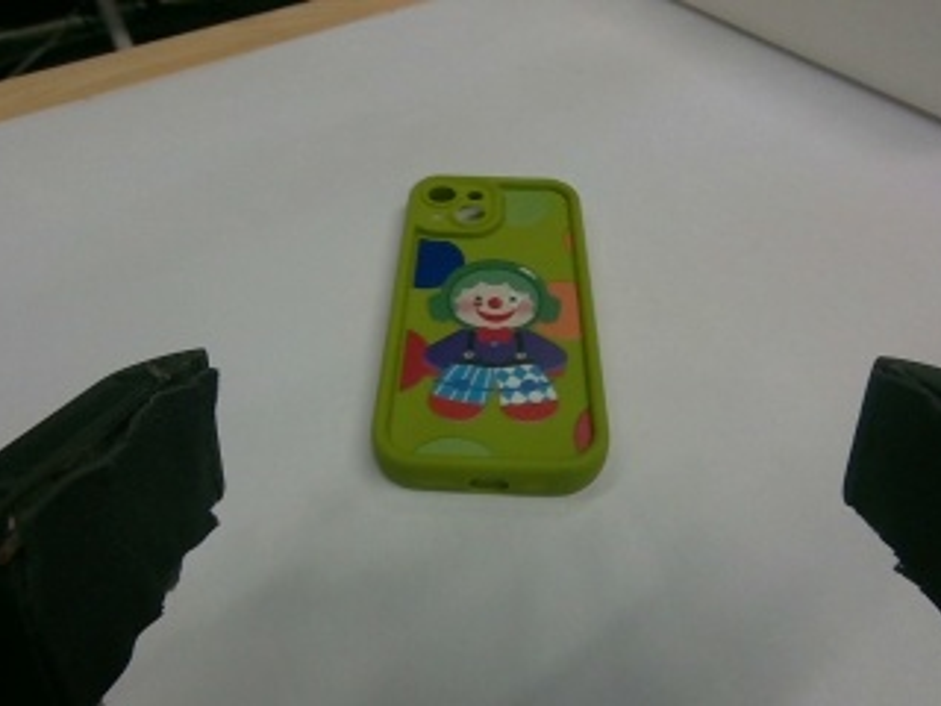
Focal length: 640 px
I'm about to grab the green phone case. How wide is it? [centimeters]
About 7 cm.
